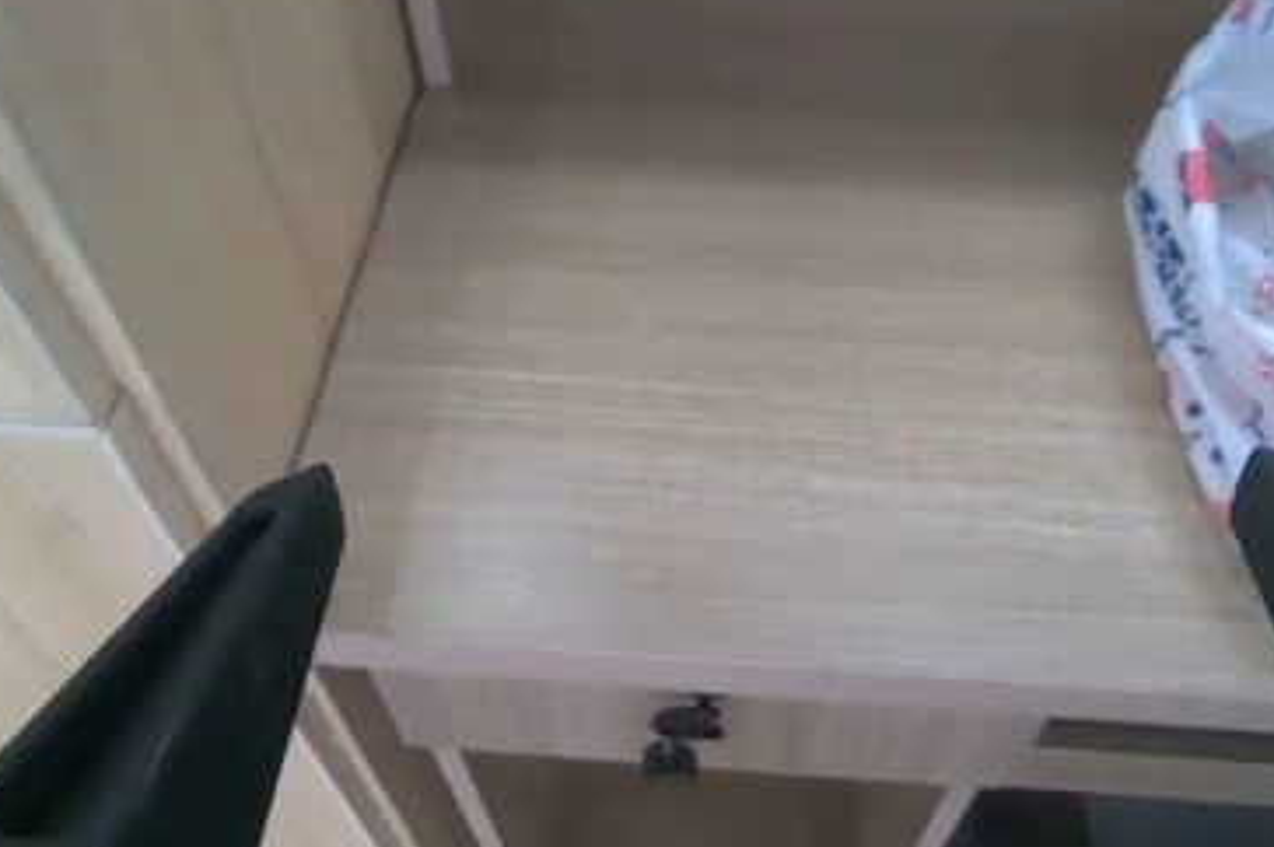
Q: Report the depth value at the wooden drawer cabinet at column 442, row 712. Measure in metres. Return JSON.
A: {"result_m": 0.512}
